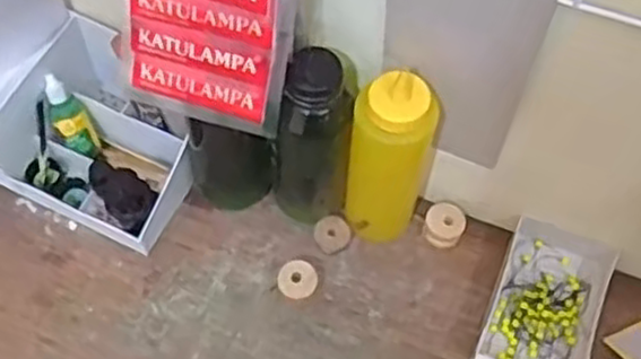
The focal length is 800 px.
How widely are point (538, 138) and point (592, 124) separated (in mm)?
45

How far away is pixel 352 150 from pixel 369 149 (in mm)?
21

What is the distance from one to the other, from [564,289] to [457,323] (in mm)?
96

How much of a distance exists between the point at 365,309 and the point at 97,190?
0.247 m

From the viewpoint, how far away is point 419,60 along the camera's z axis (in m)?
0.568

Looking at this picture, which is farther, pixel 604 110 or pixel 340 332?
pixel 340 332

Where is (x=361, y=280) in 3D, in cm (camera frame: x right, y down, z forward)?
(3.5, 8.6, 68.7)

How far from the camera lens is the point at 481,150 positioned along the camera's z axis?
0.635m

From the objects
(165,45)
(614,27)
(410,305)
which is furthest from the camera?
(410,305)

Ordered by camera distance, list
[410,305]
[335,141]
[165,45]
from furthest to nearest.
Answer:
[410,305], [335,141], [165,45]

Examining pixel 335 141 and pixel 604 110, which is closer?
pixel 604 110

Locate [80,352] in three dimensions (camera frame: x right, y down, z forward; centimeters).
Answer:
(-19.8, 14.4, 65.3)

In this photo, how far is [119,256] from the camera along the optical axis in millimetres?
692

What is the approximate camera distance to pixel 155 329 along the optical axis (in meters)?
0.660

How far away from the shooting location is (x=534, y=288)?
0.681 m

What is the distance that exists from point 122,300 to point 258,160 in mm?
166

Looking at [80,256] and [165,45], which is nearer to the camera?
[165,45]

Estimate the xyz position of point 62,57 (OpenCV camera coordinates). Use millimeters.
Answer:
(-227, -108, 703)

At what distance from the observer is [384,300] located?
2.228 feet

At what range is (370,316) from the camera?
0.673 m

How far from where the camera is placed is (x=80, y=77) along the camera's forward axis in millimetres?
727

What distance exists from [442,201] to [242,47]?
25.7 centimetres

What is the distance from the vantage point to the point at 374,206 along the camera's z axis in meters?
0.666
